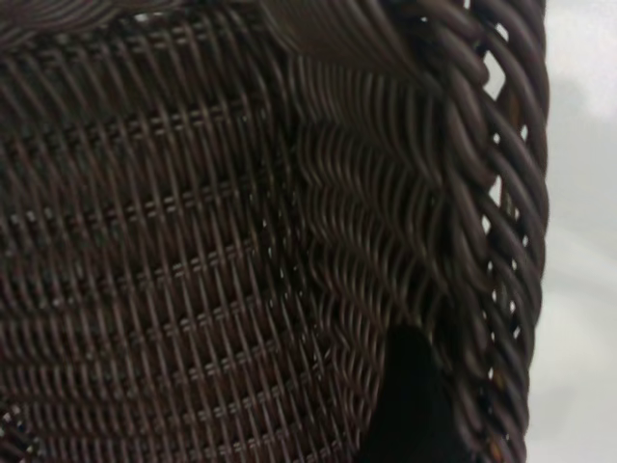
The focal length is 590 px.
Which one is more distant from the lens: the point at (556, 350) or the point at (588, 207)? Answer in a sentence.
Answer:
Between the point at (588, 207) and the point at (556, 350), the one that lies farther from the camera is the point at (556, 350).
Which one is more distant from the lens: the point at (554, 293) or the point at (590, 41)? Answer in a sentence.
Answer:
Between the point at (590, 41) and the point at (554, 293), the one that lies farther from the camera is the point at (554, 293).
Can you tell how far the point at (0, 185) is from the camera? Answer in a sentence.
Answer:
Looking through the camera, the point at (0, 185) is about 20.8 centimeters away.
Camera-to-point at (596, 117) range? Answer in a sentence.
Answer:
The point at (596, 117) appears at a camera distance of 20.7 centimeters.
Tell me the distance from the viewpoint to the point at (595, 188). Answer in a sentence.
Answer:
Looking through the camera, the point at (595, 188) is about 22.2 centimeters away.
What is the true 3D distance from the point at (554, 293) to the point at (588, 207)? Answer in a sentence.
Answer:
The distance separating the point at (554, 293) and the point at (588, 207) is roughly 4.1 centimeters.
